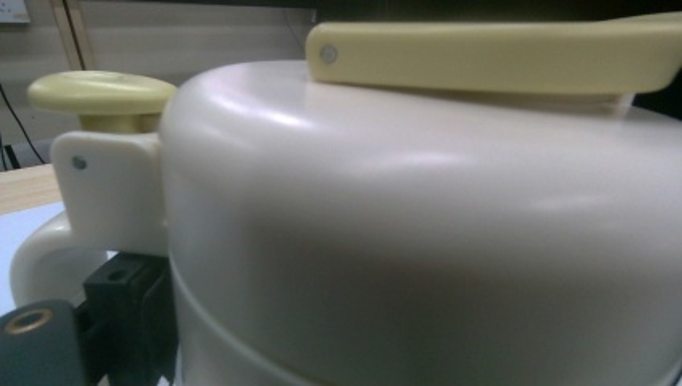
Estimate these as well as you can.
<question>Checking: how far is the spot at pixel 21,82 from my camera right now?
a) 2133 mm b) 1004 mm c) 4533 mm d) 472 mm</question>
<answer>b) 1004 mm</answer>
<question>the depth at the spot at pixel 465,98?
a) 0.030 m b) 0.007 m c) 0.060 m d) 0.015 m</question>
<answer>c) 0.060 m</answer>
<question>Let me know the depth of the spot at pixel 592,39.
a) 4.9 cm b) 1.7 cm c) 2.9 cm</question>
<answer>a) 4.9 cm</answer>
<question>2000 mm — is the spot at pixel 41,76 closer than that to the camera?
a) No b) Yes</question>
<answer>b) Yes</answer>
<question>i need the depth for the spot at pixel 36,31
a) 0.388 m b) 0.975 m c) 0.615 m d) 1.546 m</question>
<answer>b) 0.975 m</answer>
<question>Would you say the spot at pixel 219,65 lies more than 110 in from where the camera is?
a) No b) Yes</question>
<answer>a) No</answer>
